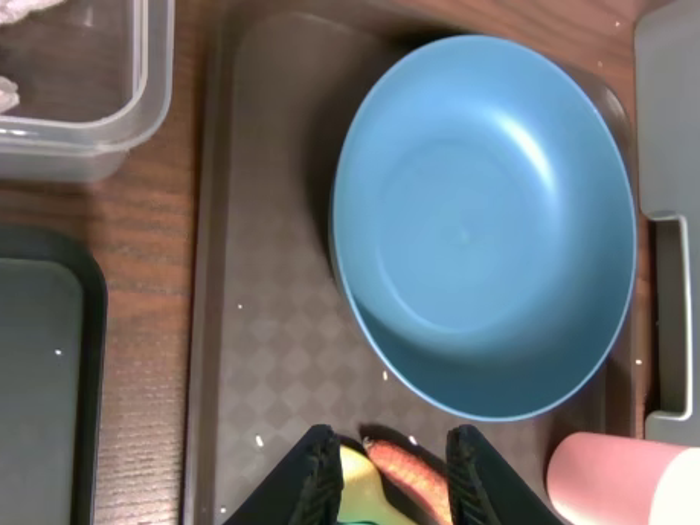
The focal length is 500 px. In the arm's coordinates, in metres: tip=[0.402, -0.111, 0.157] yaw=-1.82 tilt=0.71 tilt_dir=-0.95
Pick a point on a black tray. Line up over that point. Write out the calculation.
Black tray: at (0, 284)
Spot straight below the gripper: (221, 365)
Error right in the image ≈ -0.087 m
Error up in the image ≈ 0.037 m
Image right, in the arm's axes = (cos(yaw), sin(yaw)) = (cos(-1.82), sin(-1.82)) = (-0.247, -0.969)
Image up, in the arm's axes = (-sin(yaw), cos(yaw)) = (0.969, -0.247)
Move = error right × image right + error up × image up = -0.087 × (-0.247, -0.969) + 0.037 × (0.969, -0.247) = (0.057, 0.075) m
New position = tip + move = (0.402, -0.111) + (0.057, 0.075) = (0.459, -0.036) m
Length of the move = √(0.057² + 0.075²) = 0.094 m
Lined up to begin with (within 0.02 m)? 0.094 ≥ 0.02, so no
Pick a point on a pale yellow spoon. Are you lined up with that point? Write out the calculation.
Pale yellow spoon: at (366, 508)
Spot straight below the gripper: (221, 365)
Error right in the image ≈ 0.076 m
Error up in the image ≈ -0.078 m
Image right, in the arm's axes = (cos(yaw), sin(yaw)) = (cos(-1.82), sin(-1.82)) = (-0.247, -0.969)
Image up, in the arm's axes = (-sin(yaw), cos(yaw)) = (0.969, -0.247)
Move = error right × image right + error up × image up = 0.076 × (-0.247, -0.969) + (-0.078) × (0.969, -0.247) = (-0.094, -0.054) m
New position = tip + move = (0.402, -0.111) + (-0.094, -0.054) = (0.308, -0.165) m
Length of the move = √((-0.094)² + (-0.054)²) = 0.108 m
Lined up (within 0.02 m)? 0.108 ≥ 0.02, so no
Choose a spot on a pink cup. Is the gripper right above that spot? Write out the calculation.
Pink cup: at (645, 493)
Spot straight below the gripper: (221, 365)
Error right in the image ≈ 0.202 m
Error up in the image ≈ -0.067 m
Image right, in the arm's axes = (cos(yaw), sin(yaw)) = (cos(-1.82), sin(-1.82)) = (-0.247, -0.969)
Image up, in the arm's axes = (-sin(yaw), cos(yaw)) = (0.969, -0.247)
Move = error right × image right + error up × image up = 0.202 × (-0.247, -0.969) + (-0.067) × (0.969, -0.247) = (-0.115, -0.179) m
New position = tip + move = (0.402, -0.111) + (-0.115, -0.179) = (0.287, -0.290) m
Length of the move = √((-0.115)² + (-0.179)²) = 0.213 m
Lined up (within 0.02 m)? 0.213 ≥ 0.02, so no
